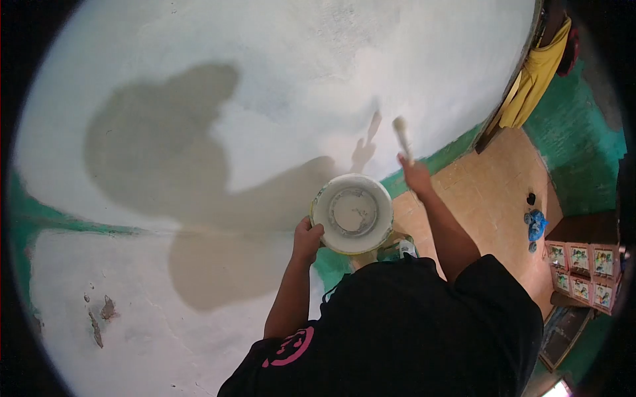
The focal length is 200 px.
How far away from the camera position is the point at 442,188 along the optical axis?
174.3cm

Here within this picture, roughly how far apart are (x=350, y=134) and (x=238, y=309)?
0.745m

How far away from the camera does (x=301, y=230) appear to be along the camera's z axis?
45.8 cm

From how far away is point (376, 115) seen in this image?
0.542 meters

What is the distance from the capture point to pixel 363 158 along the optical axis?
0.768m

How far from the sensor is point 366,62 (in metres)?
0.340

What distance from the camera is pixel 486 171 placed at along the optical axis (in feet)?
4.945

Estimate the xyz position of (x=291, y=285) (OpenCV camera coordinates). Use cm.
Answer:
(-6.6, 17.7, 42.3)

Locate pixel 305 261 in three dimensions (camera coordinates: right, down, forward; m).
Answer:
(-0.034, 0.122, 0.433)

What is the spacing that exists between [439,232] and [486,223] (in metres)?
1.753

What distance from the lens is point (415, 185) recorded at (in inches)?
17.43

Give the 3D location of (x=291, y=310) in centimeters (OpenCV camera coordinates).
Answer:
(-6.7, 23.5, 41.0)

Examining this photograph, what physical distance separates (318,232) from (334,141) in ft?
0.965

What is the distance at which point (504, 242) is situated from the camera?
4.992 feet

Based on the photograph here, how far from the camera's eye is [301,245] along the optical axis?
1.419 feet
